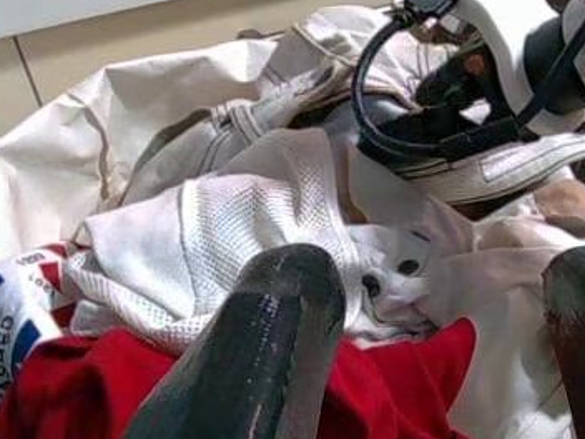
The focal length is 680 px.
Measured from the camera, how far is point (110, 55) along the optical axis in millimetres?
593

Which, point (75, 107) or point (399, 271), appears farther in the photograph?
point (75, 107)

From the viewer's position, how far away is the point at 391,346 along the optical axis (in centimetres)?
26.4

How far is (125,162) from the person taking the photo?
19.70 inches

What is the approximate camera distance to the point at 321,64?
15.76 inches

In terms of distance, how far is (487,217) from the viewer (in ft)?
1.283

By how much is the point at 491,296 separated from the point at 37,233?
0.255 m

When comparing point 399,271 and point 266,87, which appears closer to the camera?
point 399,271

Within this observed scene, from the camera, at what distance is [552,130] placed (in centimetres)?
31.2

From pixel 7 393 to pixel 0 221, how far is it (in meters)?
0.116

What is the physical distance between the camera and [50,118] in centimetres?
45.5

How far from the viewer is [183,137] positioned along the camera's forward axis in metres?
0.419

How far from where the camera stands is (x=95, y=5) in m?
0.561

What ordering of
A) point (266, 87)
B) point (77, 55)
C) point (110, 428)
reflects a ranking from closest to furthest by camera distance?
point (110, 428)
point (266, 87)
point (77, 55)

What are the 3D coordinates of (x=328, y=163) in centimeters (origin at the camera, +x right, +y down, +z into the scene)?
(1.9, -2.8, 34.9)

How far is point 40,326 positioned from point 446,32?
222mm

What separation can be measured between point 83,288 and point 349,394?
13.9 centimetres

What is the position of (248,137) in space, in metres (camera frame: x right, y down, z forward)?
(-0.024, -0.045, 0.379)

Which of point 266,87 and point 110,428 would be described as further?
point 266,87

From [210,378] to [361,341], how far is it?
236 millimetres

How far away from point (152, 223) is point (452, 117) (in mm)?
156

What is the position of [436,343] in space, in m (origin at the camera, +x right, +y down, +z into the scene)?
(0.058, 0.051, 0.267)

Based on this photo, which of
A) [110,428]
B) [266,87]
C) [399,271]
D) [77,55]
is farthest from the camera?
[77,55]
